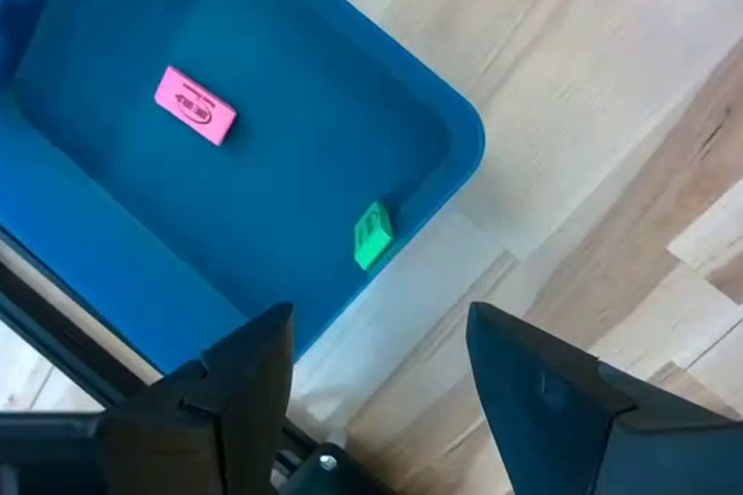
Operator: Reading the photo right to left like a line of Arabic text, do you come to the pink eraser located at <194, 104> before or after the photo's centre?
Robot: After
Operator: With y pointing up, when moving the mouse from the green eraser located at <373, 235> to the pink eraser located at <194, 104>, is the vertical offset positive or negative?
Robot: Positive
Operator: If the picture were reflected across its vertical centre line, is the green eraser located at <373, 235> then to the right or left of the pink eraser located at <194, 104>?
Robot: Left
